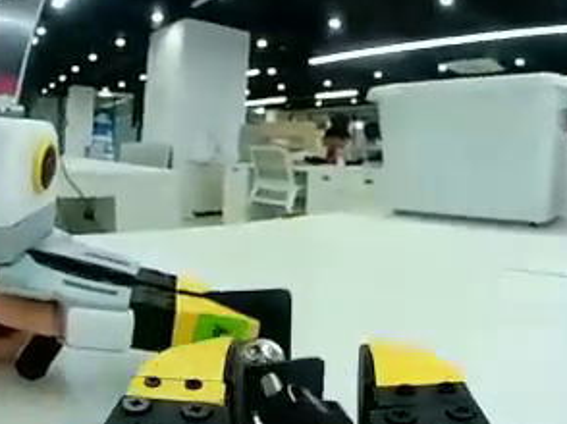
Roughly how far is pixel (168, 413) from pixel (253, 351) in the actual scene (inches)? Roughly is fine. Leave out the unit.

4

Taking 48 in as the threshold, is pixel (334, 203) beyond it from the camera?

yes

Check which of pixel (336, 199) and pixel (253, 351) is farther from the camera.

pixel (336, 199)

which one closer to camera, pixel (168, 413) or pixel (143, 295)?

pixel (168, 413)

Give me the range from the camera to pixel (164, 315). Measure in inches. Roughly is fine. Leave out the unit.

7

